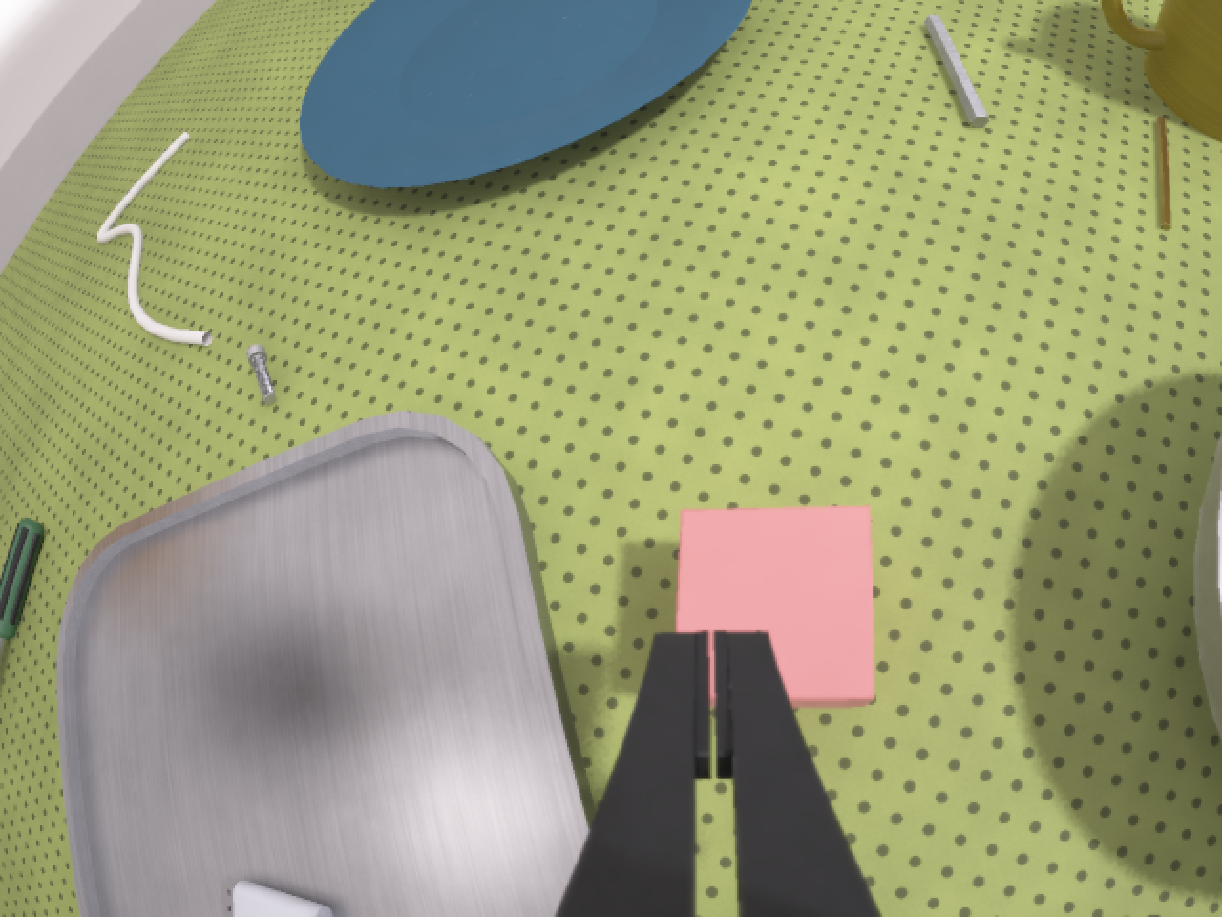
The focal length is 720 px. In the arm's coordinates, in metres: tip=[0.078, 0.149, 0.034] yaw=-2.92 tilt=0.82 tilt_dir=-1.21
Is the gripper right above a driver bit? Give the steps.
Driver bit: at (1163, 174)
Spot straight below the gripper: (738, 666)
Error right in the picture: about 0.180 m
Error up in the picture: about 0.182 m
Picture right, in the arm's axes = (cos(yaw), sin(yaw)) = (cos(-2.92), sin(-2.92)) = (-0.976, -0.220)
Picture up, in the arm's axes = (-sin(yaw), cos(yaw)) = (0.220, -0.976)
Move = error right * picture right + error up * picture up = 0.180 * (-0.976, -0.220) + 0.182 * (0.220, -0.976) = (-0.136, -0.217) m
Target = tip + move = (0.078, 0.149) + (-0.136, -0.217) = (-0.058, -0.068) m
Distance to move = sqrt((-0.136)^2 + (-0.217)^2) = 0.256 m
Lined up (within 0.02 m)? 0.256 >= 0.02, so no
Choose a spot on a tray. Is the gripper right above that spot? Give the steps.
Tray: at (323, 690)
Spot straight below the gripper: (738, 666)
Error right in the picture: about -0.149 m
Error up in the picture: about -0.006 m
Picture right, in the arm's axes = (cos(yaw), sin(yaw)) = (cos(-2.92), sin(-2.92)) = (-0.976, -0.220)
Picture up, in the arm's axes = (-sin(yaw), cos(yaw)) = (0.220, -0.976)
Move = error right * picture right + error up * picture up = -0.149 * (-0.976, -0.220) + (-0.006) * (0.220, -0.976) = (0.144, 0.039) m
Target = tip + move = (0.078, 0.149) + (0.144, 0.039) = (0.222, 0.188) m
Distance to move = sqrt(0.144^2 + 0.039^2) = 0.149 m
Lined up (within 0.02 m)? 0.149 >= 0.02, so no
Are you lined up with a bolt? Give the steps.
Bolt: at (262, 373)
Spot straight below the gripper: (738, 666)
Error right in the picture: about -0.207 m
Error up in the picture: about 0.123 m
Picture right, in the arm's axes = (cos(yaw), sin(yaw)) = (cos(-2.92), sin(-2.92)) = (-0.976, -0.220)
Picture up, in the arm's axes = (-sin(yaw), cos(yaw)) = (0.220, -0.976)
Move = error right * picture right + error up * picture up = -0.207 * (-0.976, -0.220) + 0.123 * (0.220, -0.976) = (0.229, -0.075) m
Target = tip + move = (0.078, 0.149) + (0.229, -0.075) = (0.307, 0.074) m
Distance to move = sqrt(0.229^2 + (-0.075)^2) = 0.241 m
Lined up (within 0.02 m)? 0.241 >= 0.02, so no
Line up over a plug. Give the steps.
Plug: at (266, 902)
Spot straight below the gripper: (738, 666)
Error right in the picture: about -0.166 m
Error up in the picture: about -0.085 m
Picture right, in the arm's axes = (cos(yaw), sin(yaw)) = (cos(-2.92), sin(-2.92)) = (-0.976, -0.220)
Picture up, in the arm's axes = (-sin(yaw), cos(yaw)) = (0.220, -0.976)
Move = error right * picture right + error up * picture up = -0.166 * (-0.976, -0.220) + (-0.085) * (0.220, -0.976) = (0.143, 0.119) m
Target = tip + move = (0.078, 0.149) + (0.143, 0.119) = (0.221, 0.268) m
Distance to move = sqrt(0.143^2 + 0.119^2) = 0.186 m
Lined up before moving (within 0.02 m)? 0.186 >= 0.02, so no
